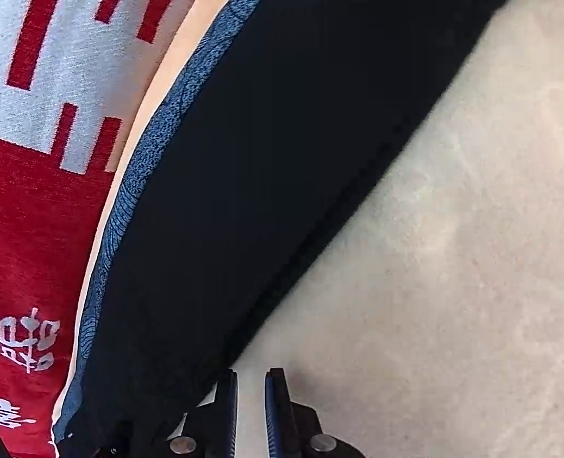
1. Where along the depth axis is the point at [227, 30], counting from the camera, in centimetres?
Around 16.9 cm.
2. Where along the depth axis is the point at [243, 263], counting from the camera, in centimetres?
Around 14.9 cm.
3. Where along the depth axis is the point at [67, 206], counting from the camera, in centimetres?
Around 25.3 cm.
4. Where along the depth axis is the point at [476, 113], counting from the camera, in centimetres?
Around 9.5 cm.
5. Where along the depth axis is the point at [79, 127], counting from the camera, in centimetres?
Around 22.0 cm.
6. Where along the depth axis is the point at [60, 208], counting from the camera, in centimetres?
Around 25.1 cm.
